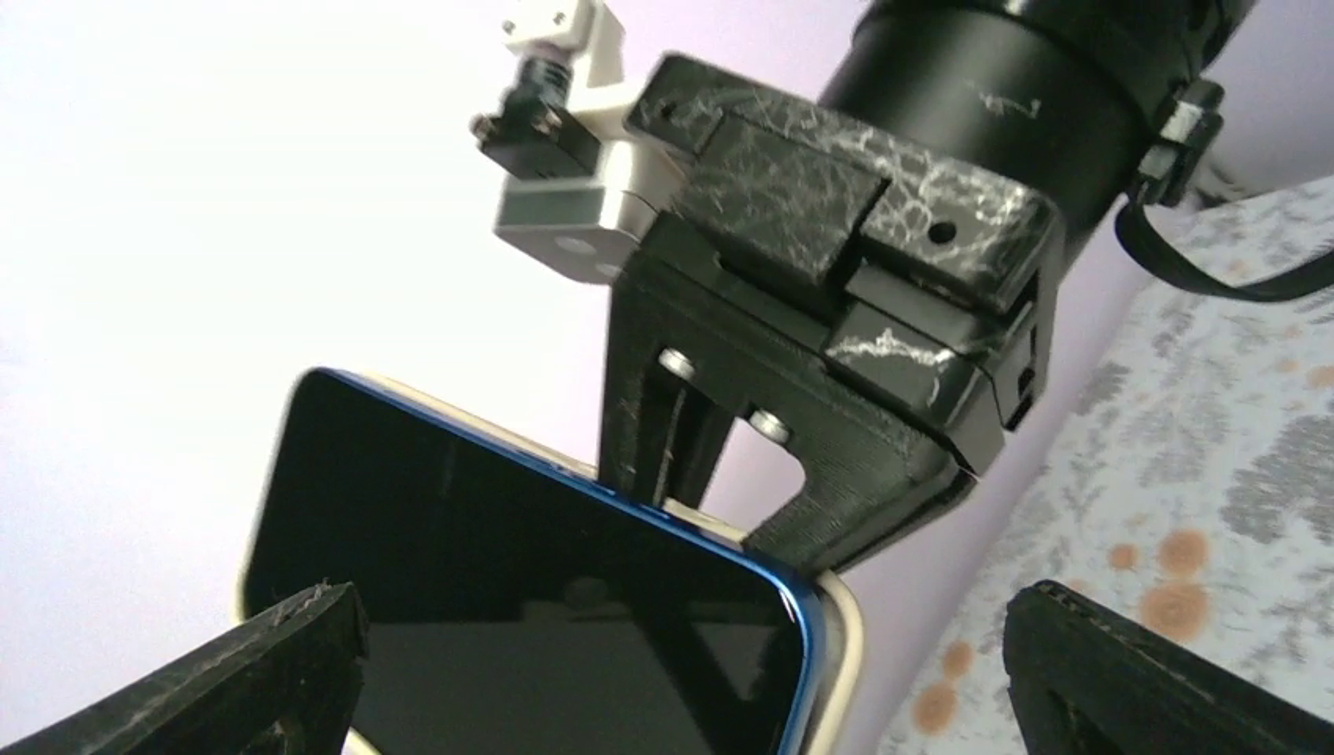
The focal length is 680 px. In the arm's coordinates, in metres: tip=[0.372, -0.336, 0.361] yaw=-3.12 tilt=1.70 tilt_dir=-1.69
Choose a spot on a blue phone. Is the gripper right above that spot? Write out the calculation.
Blue phone: pixel (585, 629)
Spot straight below the gripper: (775, 689)
Offset right in the image ≈ -0.023 m
Offset up in the image ≈ 0.020 m
Image right, in the arm's axes = (cos(yaw), sin(yaw)) = (cos(-3.12), sin(-3.12)) = (-1.000, -0.022)
Image up, in the arm's axes = (-sin(yaw), cos(yaw)) = (0.022, -1.000)
Move = offset right * image right + offset up * image up = -0.023 * (-1.000, -0.022) + 0.020 * (0.022, -1.000) = (0.023, -0.019) m
New position = tip + move = (0.372, -0.336) + (0.023, -0.019) = (0.395, -0.355) m
Length of the move = sqrt(0.023^2 + (-0.019)^2) = 0.030 m
Lined up (within 0.02 m)? 0.030 >= 0.02, so no
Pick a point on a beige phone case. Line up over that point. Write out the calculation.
Beige phone case: pixel (836, 596)
Spot straight below the gripper: (775, 689)
Offset right in the image ≈ 0.010 m
Offset up in the image ≈ 0.020 m
Image right, in the arm's axes = (cos(yaw), sin(yaw)) = (cos(-3.12), sin(-3.12)) = (-1.000, -0.022)
Image up, in the arm's axes = (-sin(yaw), cos(yaw)) = (0.022, -1.000)
Move = offset right * image right + offset up * image up = 0.010 * (-1.000, -0.022) + 0.020 * (0.022, -1.000) = (-0.010, -0.020) m
New position = tip + move = (0.372, -0.336) + (-0.010, -0.020) = (0.362, -0.356) m
Length of the move = sqrt((-0.010)^2 + (-0.020)^2) = 0.022 m
Lined up before moving (within 0.02 m)? 0.022 >= 0.02, so no
